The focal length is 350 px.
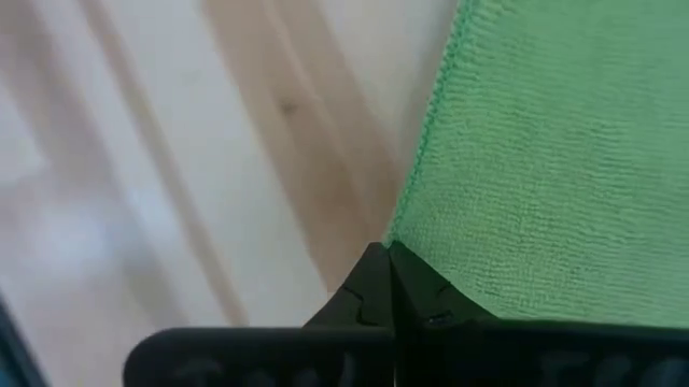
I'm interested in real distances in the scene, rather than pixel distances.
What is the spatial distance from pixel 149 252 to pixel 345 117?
97 millimetres

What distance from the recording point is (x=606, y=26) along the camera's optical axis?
0.104 meters

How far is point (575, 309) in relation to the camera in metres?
0.118

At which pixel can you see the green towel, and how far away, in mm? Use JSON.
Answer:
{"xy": [549, 161], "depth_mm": 113}

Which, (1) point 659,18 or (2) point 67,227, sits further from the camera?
(2) point 67,227

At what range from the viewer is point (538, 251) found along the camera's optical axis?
4.61 inches

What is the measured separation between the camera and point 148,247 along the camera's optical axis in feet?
0.469

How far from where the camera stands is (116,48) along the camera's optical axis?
0.435 feet

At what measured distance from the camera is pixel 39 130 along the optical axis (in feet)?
0.473

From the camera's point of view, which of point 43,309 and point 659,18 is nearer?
point 659,18

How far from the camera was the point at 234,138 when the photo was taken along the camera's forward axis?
13.0 cm

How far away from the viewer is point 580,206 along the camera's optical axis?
4.47 inches

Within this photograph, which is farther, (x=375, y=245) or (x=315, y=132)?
(x=315, y=132)

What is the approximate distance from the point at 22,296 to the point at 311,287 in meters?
0.138

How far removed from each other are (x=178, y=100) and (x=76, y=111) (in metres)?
0.046

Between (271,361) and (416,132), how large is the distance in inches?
3.78

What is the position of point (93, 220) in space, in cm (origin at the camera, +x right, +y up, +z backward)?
(-10.7, -1.1, -14.6)

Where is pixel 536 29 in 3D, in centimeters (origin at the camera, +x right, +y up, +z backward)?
(5.9, 5.1, -10.7)
